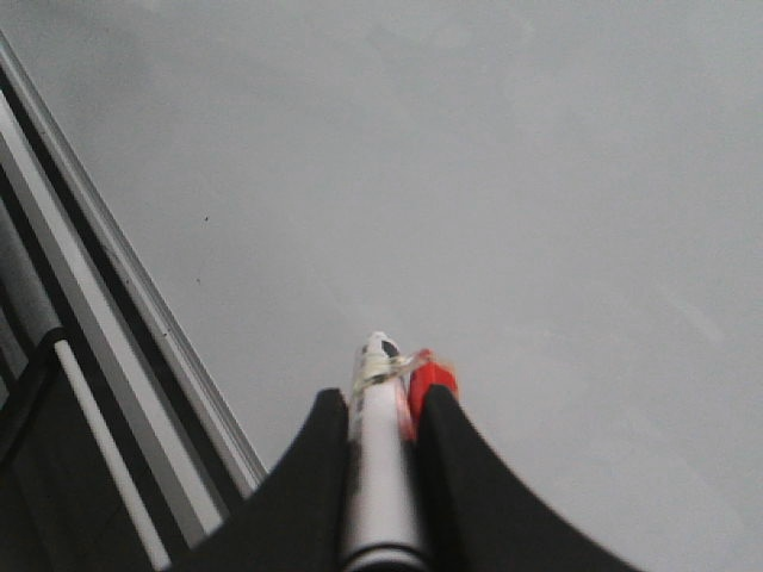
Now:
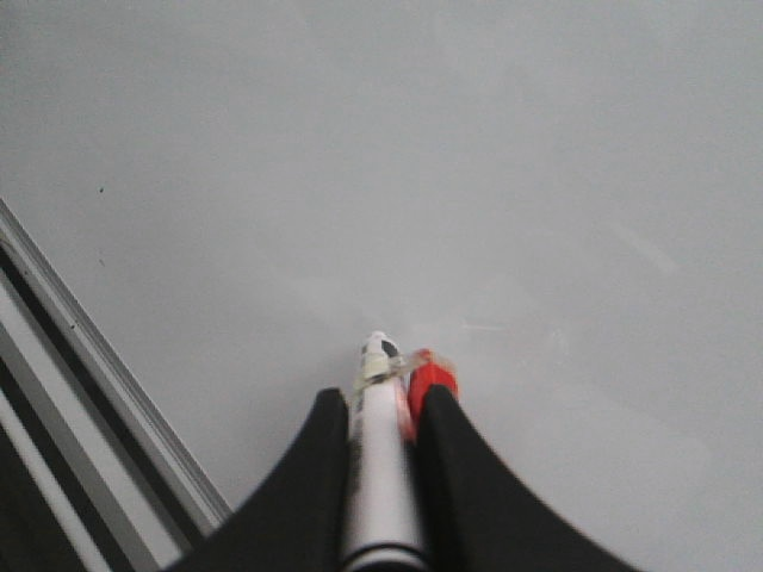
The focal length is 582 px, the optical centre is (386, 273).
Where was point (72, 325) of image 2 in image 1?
[164, 333]
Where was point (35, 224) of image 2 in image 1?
[140, 241]
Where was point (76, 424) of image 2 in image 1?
[157, 421]
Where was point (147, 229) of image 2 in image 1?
[241, 258]
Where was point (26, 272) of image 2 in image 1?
[128, 282]
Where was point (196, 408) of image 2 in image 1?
[267, 418]
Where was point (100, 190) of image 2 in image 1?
[204, 219]
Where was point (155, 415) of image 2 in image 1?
[230, 420]
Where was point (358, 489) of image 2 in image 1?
on the gripper
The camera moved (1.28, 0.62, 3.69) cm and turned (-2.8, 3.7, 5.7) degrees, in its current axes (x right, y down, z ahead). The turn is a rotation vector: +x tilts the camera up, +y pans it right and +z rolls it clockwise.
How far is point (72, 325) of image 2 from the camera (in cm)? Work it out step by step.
Same point in image 1: (164, 333)
Lens distortion: small
With the camera's turn undone = (164, 333) rotated by (2.8, -3.7, -5.7) degrees = (127, 330)
Shift in x = 127 - 72 = 55 px
Pixels from centre = 127 - 386 = -259 px
Depth = (focal length * move right - pixels from centre * move ahead) / shift = (582 * 1.28 - (-259) * 3.69) / 55 = (744.96 - (-955.71)) / 55 = 1700.67 / 55 = 30.9 cm
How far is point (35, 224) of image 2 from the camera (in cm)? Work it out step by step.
Same point in image 1: (140, 241)
Lens distortion: small
With the camera's turn undone = (140, 241) rotated by (2.8, -3.7, -5.7) degrees = (90, 238)
Shift in x = 90 - 35 = 55 px
Pixels from centre = 90 - 386 = -296 px
Depth = (focal length * move right - pixels from centre * move ahead) / shift = (582 * 1.28 - (-296) * 3.69) / 55 = (744.96 - (-1092.24)) / 55 = 1837.2 / 55 = 33.4 cm
